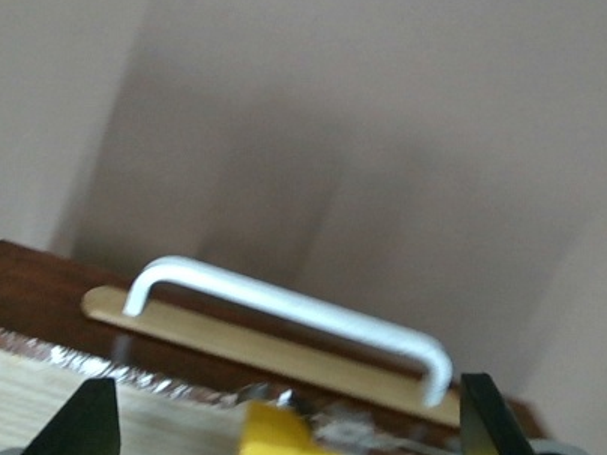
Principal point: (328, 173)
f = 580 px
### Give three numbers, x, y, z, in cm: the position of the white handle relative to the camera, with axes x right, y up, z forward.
(-2.7, -6.0, 27.7)

